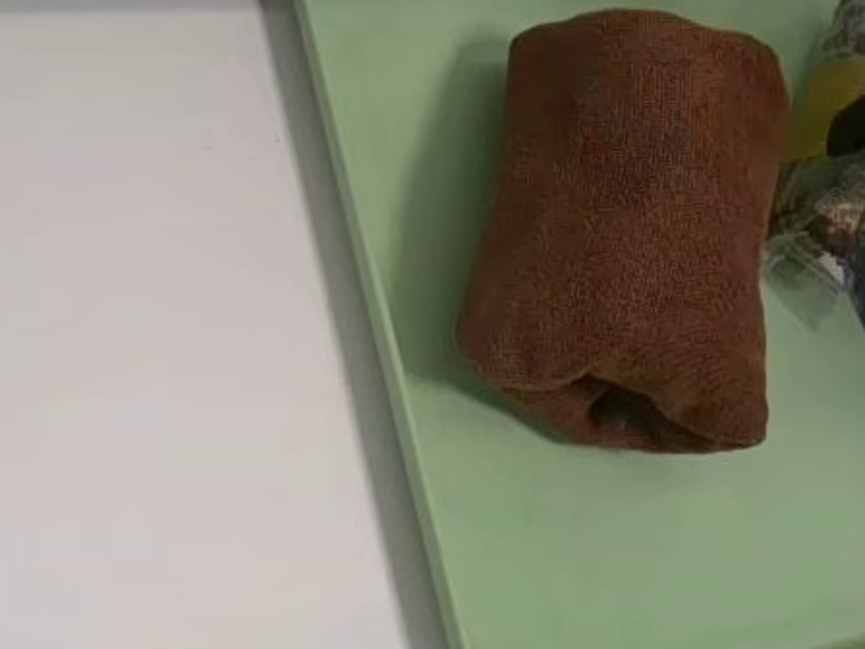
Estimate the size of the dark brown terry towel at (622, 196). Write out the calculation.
True span ≈ 12.2 cm
Opposite edges: (609, 444), (633, 10)
Apparent span = √((633 − 609)² + (444 − 10)²) = 435 px
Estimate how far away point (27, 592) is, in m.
0.295
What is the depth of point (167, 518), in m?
0.312
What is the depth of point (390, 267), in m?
0.357
